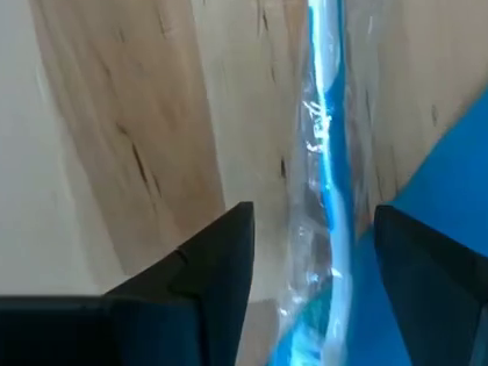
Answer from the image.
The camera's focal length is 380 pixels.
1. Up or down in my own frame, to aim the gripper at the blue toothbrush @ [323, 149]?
Up.
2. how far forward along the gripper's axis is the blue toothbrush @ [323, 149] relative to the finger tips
1.0 cm.
